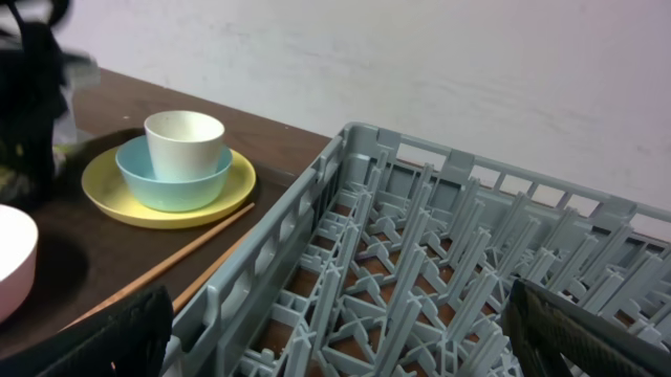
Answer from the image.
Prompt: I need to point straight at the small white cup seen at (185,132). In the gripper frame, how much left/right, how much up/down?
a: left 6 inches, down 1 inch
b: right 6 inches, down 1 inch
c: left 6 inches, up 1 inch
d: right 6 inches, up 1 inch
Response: a

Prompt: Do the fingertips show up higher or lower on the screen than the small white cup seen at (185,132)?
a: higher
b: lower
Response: b

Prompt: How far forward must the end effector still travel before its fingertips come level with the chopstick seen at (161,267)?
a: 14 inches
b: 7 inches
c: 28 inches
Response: b

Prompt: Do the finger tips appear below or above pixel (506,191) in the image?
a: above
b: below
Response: b

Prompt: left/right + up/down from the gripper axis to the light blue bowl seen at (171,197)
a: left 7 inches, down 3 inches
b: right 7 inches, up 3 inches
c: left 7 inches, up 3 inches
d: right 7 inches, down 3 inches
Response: a

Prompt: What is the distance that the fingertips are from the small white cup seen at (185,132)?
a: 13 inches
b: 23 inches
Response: a

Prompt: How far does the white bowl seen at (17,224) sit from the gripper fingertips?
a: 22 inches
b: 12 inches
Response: b

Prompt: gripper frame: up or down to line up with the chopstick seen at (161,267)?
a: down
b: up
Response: a

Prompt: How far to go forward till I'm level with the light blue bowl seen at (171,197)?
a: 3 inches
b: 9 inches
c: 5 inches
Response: b

